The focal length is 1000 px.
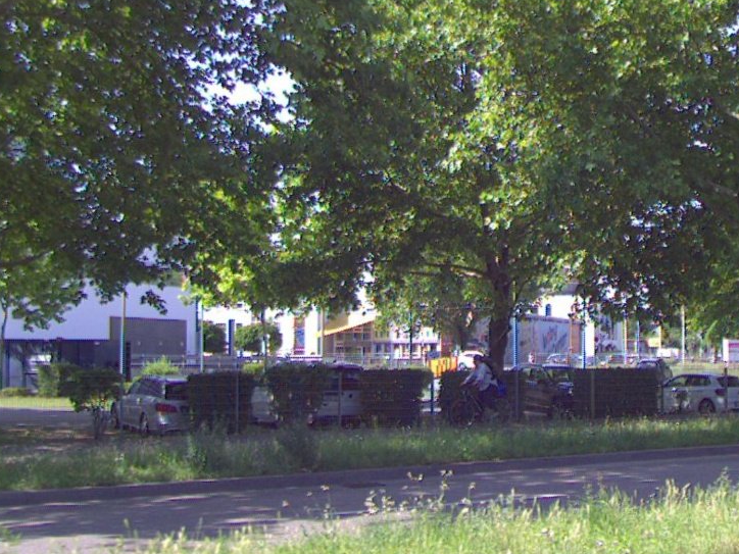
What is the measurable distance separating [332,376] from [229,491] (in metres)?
13.4

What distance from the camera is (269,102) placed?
16012mm

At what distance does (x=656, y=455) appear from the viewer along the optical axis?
1512 centimetres

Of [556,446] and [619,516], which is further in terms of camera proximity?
[556,446]

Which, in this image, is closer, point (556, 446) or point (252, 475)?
point (252, 475)

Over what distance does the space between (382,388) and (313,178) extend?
5898mm

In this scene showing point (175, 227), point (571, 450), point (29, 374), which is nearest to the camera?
point (571, 450)

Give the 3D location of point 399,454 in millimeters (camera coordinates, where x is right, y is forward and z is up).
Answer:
(435, 14038, -2405)

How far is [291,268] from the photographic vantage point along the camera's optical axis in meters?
26.3

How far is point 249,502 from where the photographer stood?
33.9 feet

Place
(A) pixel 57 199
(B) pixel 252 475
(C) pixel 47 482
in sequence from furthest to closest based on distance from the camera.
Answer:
(A) pixel 57 199 → (B) pixel 252 475 → (C) pixel 47 482

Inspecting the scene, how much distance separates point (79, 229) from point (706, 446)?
13.2m

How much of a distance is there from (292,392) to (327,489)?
11.9 meters

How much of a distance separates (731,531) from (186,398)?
1790 cm

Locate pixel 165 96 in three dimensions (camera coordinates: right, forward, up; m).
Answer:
(-3.36, 17.16, 2.88)

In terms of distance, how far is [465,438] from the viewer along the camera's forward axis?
1518 centimetres

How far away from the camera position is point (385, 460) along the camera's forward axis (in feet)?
45.4

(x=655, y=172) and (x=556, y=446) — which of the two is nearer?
(x=556, y=446)

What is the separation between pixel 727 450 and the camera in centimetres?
1570

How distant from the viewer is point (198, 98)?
16668 mm

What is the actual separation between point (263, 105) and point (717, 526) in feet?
37.2

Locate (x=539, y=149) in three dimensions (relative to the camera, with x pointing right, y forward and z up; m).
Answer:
(3.29, 19.37, 2.36)

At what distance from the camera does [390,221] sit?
30613mm
